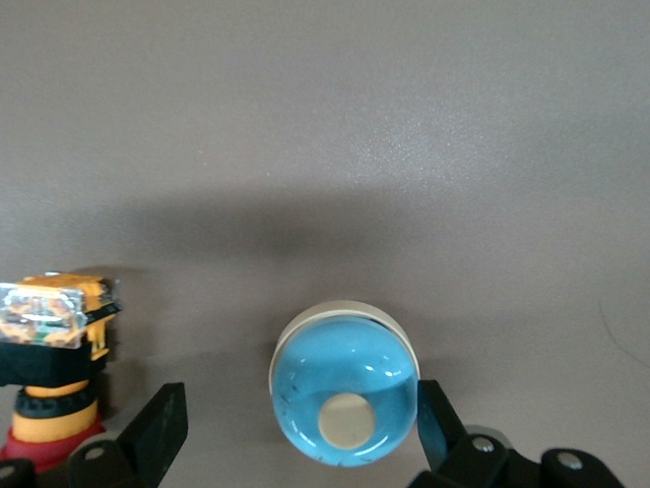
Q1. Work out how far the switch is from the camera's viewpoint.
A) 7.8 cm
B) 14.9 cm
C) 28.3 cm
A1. B

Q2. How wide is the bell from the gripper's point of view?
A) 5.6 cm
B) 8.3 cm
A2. A

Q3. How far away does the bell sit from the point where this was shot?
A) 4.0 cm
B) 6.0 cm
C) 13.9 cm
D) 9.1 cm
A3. C

